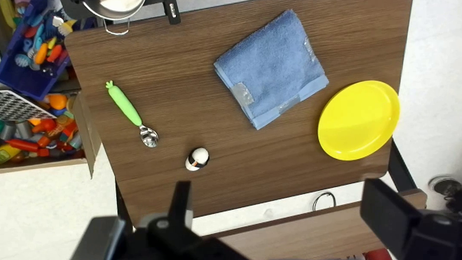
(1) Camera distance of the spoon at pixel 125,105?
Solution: 56.1 cm
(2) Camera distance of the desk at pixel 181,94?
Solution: 59.7 cm
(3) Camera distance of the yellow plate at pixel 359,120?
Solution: 67.0 cm
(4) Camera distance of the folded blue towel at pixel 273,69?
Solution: 56.7 cm
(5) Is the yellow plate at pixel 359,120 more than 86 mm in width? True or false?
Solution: true
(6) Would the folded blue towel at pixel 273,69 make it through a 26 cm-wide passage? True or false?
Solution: true
